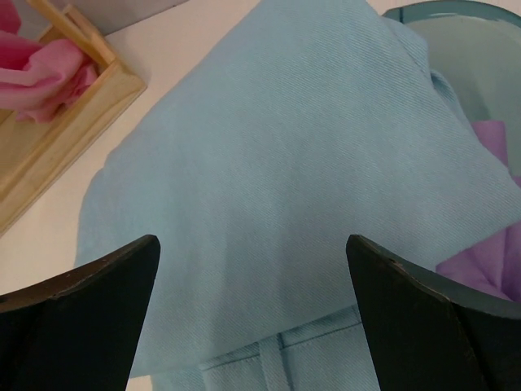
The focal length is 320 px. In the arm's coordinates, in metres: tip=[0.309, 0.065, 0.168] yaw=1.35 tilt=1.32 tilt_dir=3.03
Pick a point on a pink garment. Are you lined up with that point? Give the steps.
Pink garment: at (42, 77)
Spot straight below the gripper: (284, 263)
Gap right in the image ≈ -0.313 m
Gap up in the image ≈ 0.261 m
Image right, in the arm's axes = (cos(yaw), sin(yaw)) = (cos(1.35), sin(1.35)) = (0.219, 0.976)
Image up, in the arm's axes = (-sin(yaw), cos(yaw)) = (-0.976, 0.219)
Move = gap right × image right + gap up × image up = -0.313 × (0.219, 0.976) + 0.261 × (-0.976, 0.219) = (-0.323, -0.248) m
Goal = tip + move = (0.309, 0.065) + (-0.323, -0.248) = (-0.014, -0.183) m
Length of the move = √((-0.323)² + (-0.248)²) = 0.407 m
Lined up (within 0.02 m)? 0.407 ≥ 0.02, so no
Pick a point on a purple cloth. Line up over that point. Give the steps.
Purple cloth: at (487, 266)
Spot straight below the gripper: (284, 263)
Gap right in the image ≈ 0.114 m
Gap up in the image ≈ -0.001 m
Image right, in the arm's axes = (cos(yaw), sin(yaw)) = (cos(1.35), sin(1.35)) = (0.219, 0.976)
Image up, in the arm's axes = (-sin(yaw), cos(yaw)) = (-0.976, 0.219)
Move = gap right × image right + gap up × image up = 0.114 × (0.219, 0.976) + (-0.001) × (-0.976, 0.219) = (0.026, 0.111) m
Goal = tip + move = (0.309, 0.065) + (0.026, 0.111) = (0.335, 0.176) m
Length of the move = √(0.026² + 0.111²) = 0.114 m
Lined up already (within 0.02 m)? 0.114 ≥ 0.02, so no
